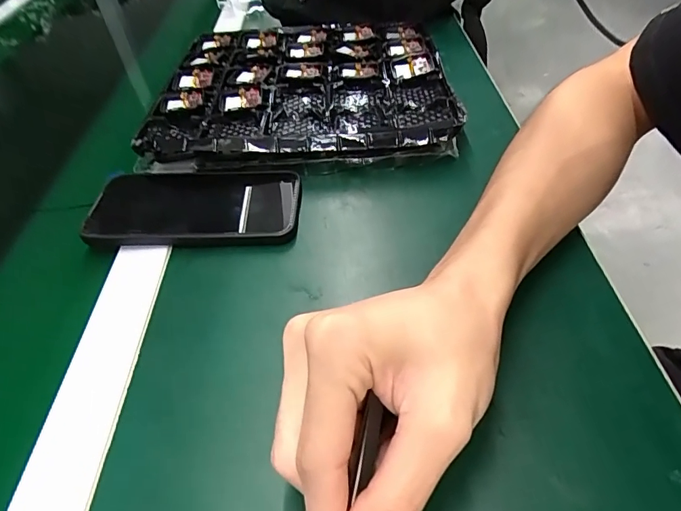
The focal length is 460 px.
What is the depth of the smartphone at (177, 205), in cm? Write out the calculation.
Edge pixels: (89, 212), (300, 207)
Physical span parallel to the image plane ≈ 16.8 cm
Apparent span = √((300 − 89)² + (212 − 207)²) = 211 px
Distance = focal length × physical span ÷ apparent span = 460 × 16.8 ÷ 211 = 36.6 cm
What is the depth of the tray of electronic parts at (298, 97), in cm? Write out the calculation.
Edge pixels: (133, 137), (465, 123)
Physical span parallel to the image plane ≈ 34.6 cm
Apparent span = √((465 − 133)² + (137 − 123)²) = 332 px
Distance = focal length × physical span ÷ apparent span = 460 × 34.6 ÷ 332 = 47.9 cm
